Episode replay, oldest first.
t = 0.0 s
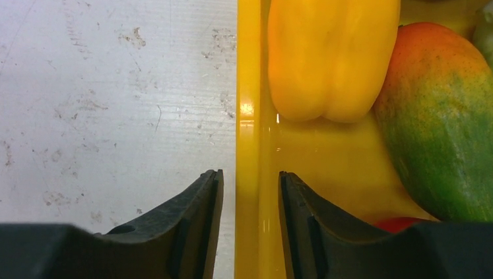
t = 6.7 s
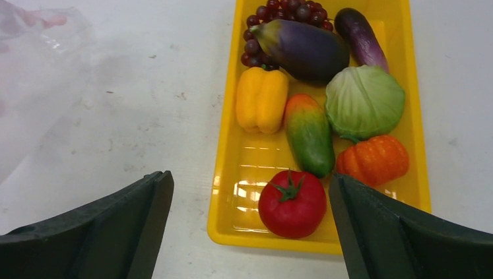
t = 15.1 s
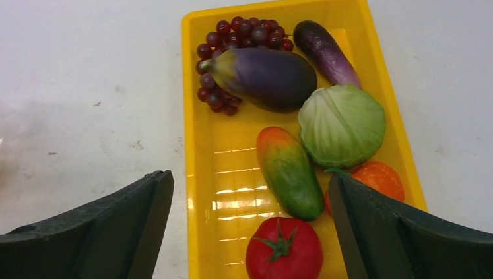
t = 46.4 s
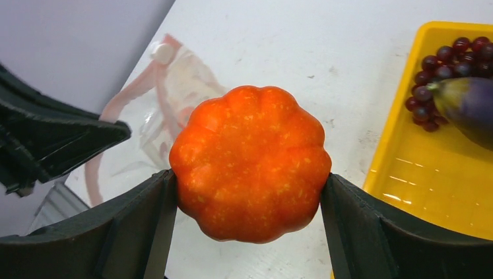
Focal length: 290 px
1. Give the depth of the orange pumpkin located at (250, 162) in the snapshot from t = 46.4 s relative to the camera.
about 12.8 centimeters
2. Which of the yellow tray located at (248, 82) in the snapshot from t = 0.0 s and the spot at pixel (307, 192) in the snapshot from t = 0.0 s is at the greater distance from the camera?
the yellow tray located at (248, 82) in the snapshot from t = 0.0 s
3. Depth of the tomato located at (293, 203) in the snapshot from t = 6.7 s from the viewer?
about 31.5 centimeters
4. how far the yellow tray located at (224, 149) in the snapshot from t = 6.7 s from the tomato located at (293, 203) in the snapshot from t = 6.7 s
about 10.5 centimeters
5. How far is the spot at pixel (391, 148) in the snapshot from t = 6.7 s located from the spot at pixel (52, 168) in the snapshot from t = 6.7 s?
about 47.9 centimeters
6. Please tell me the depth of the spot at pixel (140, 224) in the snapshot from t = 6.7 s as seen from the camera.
about 11.0 centimeters
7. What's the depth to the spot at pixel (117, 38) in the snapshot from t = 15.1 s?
about 46.2 centimeters
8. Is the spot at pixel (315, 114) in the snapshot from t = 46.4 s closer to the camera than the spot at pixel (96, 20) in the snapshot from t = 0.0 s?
no
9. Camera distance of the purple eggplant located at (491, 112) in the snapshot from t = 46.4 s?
about 28.3 centimeters
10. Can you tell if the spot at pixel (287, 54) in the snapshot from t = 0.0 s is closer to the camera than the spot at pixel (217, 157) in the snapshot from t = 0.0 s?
yes
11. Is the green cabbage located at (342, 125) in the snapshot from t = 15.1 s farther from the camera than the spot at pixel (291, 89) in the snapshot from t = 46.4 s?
no
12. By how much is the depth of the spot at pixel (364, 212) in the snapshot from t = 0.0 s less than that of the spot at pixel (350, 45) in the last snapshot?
29.6 centimeters
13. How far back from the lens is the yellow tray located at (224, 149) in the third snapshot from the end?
about 35.4 centimeters
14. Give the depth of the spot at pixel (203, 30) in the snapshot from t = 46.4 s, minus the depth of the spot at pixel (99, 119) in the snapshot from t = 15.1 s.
24.0 centimeters
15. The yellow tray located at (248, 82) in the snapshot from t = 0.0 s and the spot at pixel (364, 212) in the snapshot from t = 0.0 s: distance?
about 12.1 centimeters
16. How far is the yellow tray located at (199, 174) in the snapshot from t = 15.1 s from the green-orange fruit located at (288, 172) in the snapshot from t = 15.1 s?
about 10.0 centimeters
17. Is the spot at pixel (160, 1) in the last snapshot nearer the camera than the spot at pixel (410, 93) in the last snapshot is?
no
